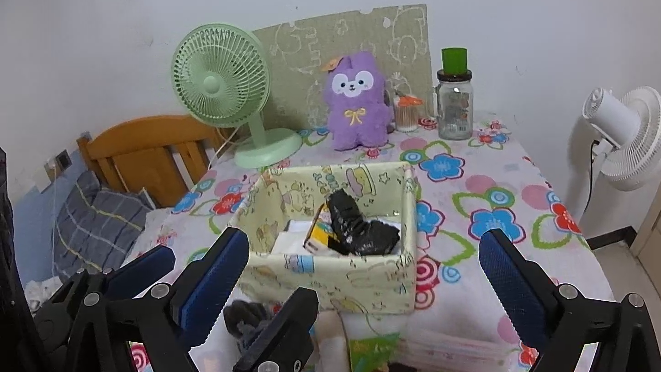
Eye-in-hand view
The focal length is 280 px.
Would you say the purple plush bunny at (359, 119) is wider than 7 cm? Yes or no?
Yes
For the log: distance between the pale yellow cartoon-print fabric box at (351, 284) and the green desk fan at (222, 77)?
41.5 cm
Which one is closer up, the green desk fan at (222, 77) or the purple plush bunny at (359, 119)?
The green desk fan
